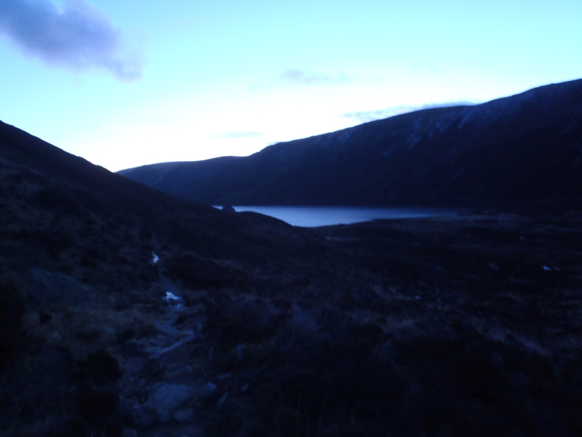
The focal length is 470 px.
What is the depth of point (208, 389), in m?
4.055
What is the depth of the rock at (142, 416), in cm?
365.0
